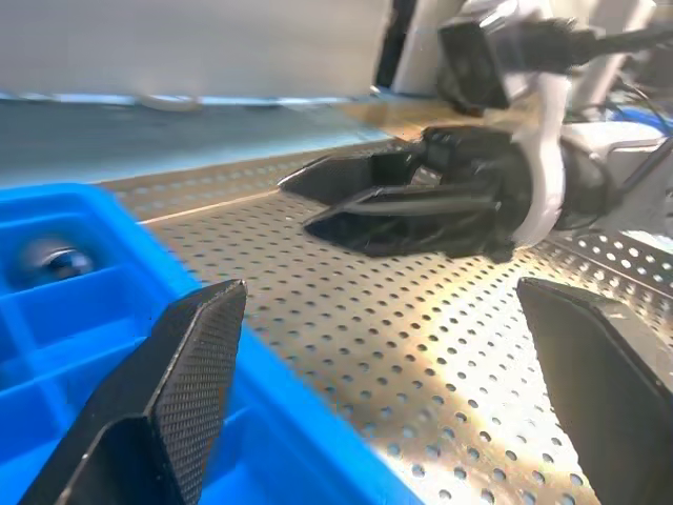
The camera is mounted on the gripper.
1. Give the depth of the point at (460, 274) relative to the camera. No need to be exact.
361 millimeters
2. What's the camera depth reading for the point at (163, 120)? No need to be exact.
534 millimeters
3. How far from the camera would you say the point at (118, 300) is? No need to be exact.
215 millimeters
4. Between the point at (169, 486) and the point at (163, 120), how far is it? No need to be exact.
554 millimeters
5. How far off is the point at (460, 274) from the point at (369, 489)? No need to be exact.
264 millimeters
6. Compute the depth of the point at (610, 150) in camera coordinates. No need to be exact.
196 millimeters
7. How far back from the lens is the point at (169, 486)? No need to be exact.
65 millimeters
8. Can you tell if the point at (369, 489) is more than 50 millimeters away from the camera? Yes or no?
yes
